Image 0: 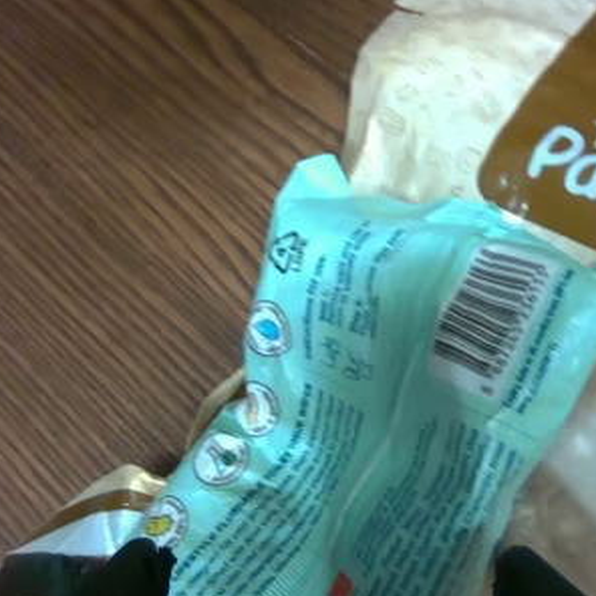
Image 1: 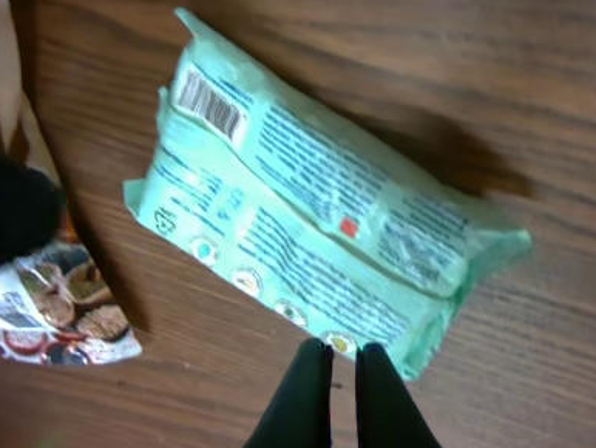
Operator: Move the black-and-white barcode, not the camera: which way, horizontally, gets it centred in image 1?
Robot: Right.
